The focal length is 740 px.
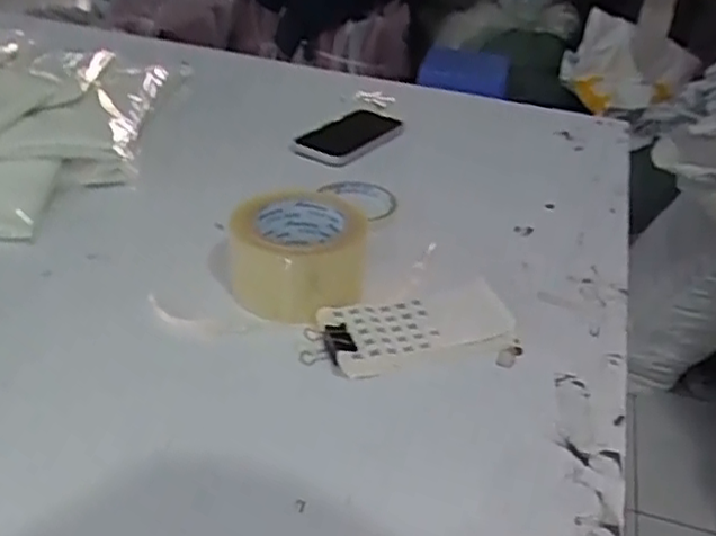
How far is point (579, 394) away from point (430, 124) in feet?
2.043

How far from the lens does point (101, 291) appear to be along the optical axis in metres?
0.591

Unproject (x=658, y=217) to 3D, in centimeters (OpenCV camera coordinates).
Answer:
(63.8, -10.7, 156.4)

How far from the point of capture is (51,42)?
3.490ft

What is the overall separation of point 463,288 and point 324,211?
0.133m

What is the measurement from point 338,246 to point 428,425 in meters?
0.157

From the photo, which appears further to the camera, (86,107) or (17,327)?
(86,107)

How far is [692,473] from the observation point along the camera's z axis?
4.862 ft

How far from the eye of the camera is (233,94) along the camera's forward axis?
103.6cm

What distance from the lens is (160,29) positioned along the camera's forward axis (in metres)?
1.966

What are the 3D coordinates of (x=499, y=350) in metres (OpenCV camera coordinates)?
(0.108, 0.063, 0.563)

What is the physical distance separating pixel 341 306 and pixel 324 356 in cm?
6.2

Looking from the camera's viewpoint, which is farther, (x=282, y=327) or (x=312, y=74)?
(x=312, y=74)

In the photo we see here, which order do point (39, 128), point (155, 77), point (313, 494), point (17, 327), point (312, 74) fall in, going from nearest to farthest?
point (313, 494)
point (17, 327)
point (39, 128)
point (155, 77)
point (312, 74)

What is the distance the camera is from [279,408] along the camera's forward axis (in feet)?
1.646

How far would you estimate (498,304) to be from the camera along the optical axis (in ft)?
1.905

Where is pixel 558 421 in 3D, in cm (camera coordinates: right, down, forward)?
(14.0, 10.7, 51.3)

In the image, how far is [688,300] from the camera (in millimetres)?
1539

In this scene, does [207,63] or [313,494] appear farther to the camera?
[207,63]

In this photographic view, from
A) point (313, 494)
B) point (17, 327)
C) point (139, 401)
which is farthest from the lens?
point (17, 327)

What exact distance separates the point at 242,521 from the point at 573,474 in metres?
0.212

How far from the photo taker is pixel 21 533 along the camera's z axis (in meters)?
0.401

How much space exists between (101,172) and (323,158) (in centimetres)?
23.6
